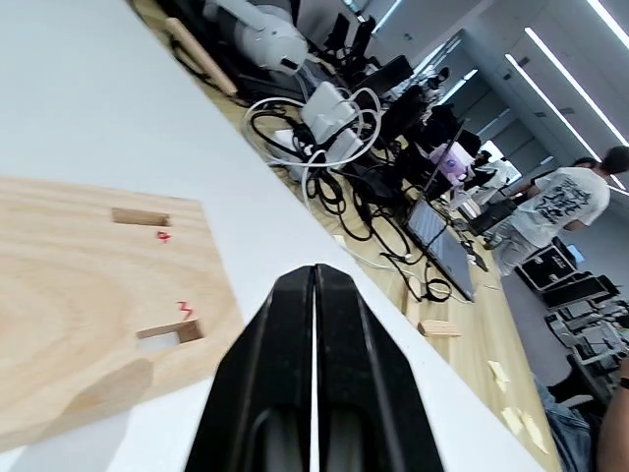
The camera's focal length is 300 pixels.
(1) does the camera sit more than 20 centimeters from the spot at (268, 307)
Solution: no
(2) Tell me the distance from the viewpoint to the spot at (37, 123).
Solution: 22.1 centimeters
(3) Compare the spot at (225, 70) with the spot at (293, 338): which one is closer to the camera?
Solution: the spot at (293, 338)
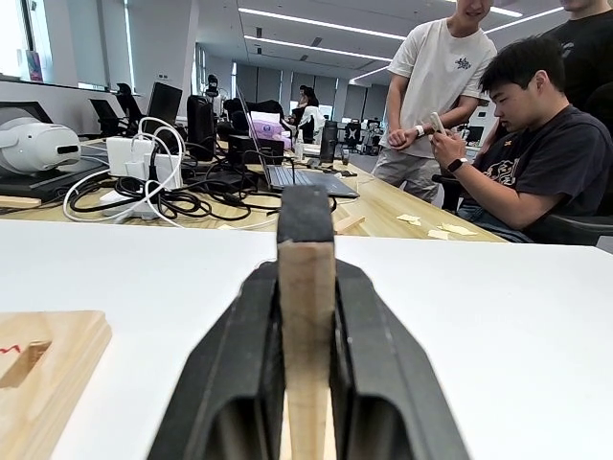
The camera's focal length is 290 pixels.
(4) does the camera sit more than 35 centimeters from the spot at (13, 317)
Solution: no
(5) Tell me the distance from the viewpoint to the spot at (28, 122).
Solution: 50.0 centimeters
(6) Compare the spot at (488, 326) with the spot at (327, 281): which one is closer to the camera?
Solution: the spot at (327, 281)
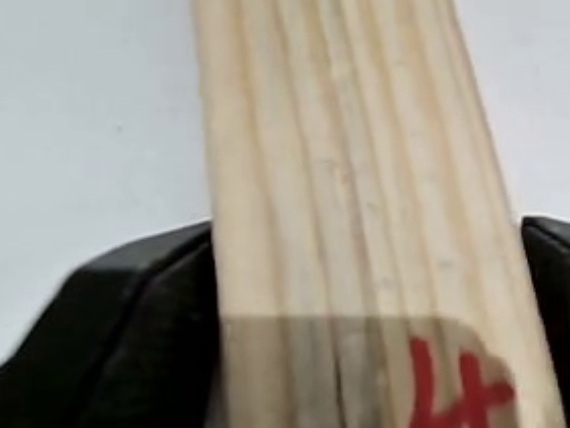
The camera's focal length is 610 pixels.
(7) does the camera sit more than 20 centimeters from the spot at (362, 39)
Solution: no
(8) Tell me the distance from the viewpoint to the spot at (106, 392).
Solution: 6.9 centimeters
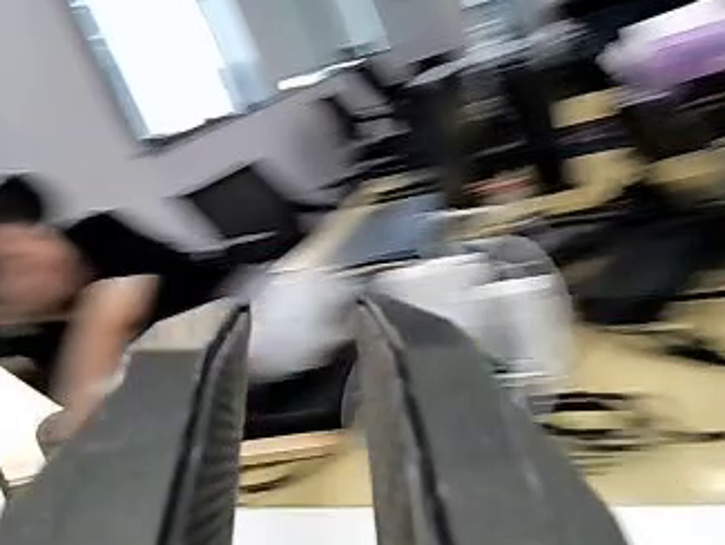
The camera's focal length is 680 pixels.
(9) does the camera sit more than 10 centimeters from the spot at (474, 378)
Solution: no
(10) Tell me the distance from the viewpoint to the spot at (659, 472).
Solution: 44.4 centimeters
